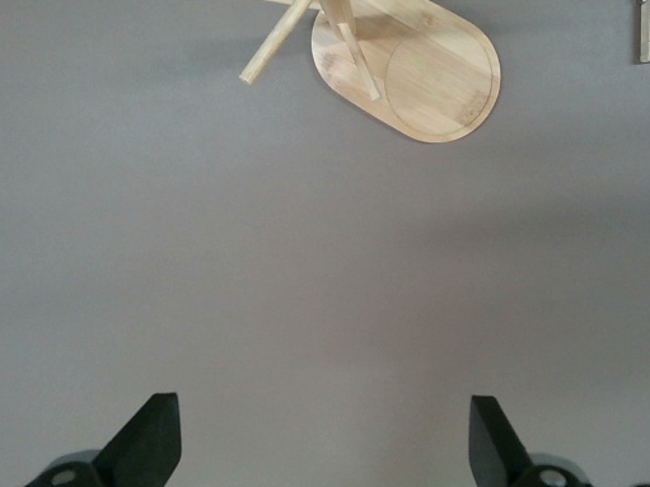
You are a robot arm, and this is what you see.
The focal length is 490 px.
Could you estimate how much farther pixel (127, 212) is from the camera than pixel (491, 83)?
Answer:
87 mm
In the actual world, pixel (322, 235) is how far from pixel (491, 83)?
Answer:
264 mm
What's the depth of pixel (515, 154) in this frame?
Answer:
563 mm
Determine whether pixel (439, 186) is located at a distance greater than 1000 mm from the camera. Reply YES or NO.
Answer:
NO
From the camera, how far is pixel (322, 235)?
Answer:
609 mm
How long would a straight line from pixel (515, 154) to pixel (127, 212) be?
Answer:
475 mm
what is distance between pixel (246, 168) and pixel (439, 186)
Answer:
232 mm
